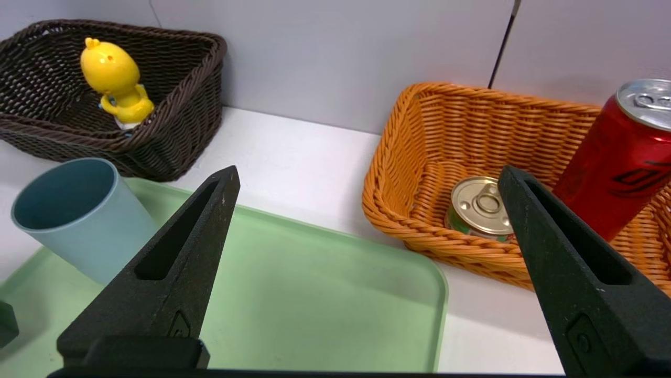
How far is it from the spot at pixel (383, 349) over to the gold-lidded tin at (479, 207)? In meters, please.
0.14 m.

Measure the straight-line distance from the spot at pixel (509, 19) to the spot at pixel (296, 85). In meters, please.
0.24 m.

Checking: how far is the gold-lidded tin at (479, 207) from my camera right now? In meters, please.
0.30 m.

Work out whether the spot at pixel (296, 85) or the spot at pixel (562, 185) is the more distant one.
The spot at pixel (296, 85).

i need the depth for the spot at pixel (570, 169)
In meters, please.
0.26 m.

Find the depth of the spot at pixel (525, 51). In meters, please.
0.31 m.

